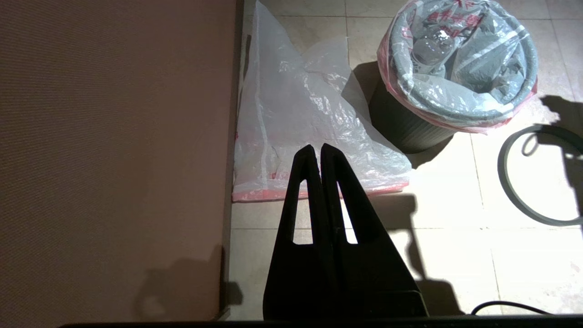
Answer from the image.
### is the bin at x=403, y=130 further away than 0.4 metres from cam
Yes.

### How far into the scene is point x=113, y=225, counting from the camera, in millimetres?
Approximately 258 millimetres.

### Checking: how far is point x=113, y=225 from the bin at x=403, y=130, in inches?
About 22.7 inches apart.

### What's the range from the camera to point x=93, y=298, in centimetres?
23.6 centimetres or so.

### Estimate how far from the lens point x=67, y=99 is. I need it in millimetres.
210 millimetres from the camera.

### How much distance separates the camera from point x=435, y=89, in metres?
Somewhere near 0.490 metres.

